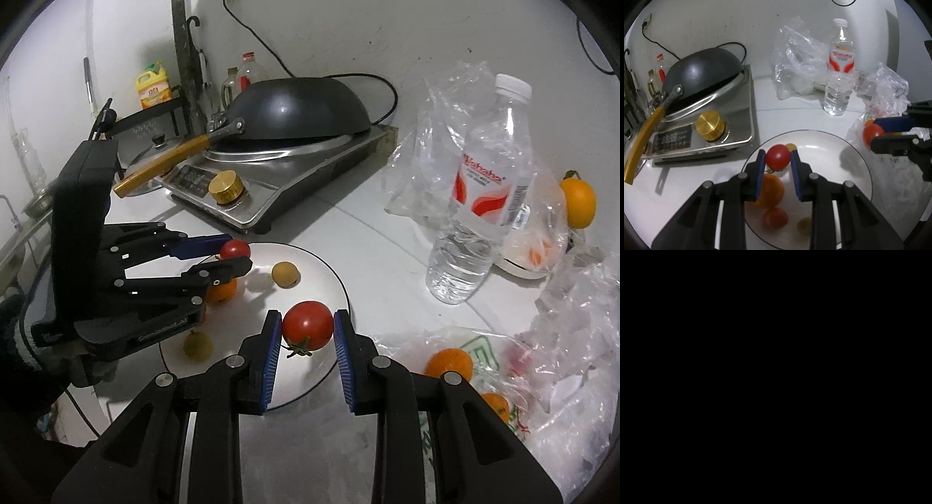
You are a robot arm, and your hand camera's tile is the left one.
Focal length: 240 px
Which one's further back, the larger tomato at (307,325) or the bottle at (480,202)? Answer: The more distant is the bottle.
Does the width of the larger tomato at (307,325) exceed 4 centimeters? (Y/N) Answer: N.
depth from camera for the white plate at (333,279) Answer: Around 22.0 centimeters.
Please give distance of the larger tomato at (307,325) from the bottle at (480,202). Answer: I get 15.8 centimeters.
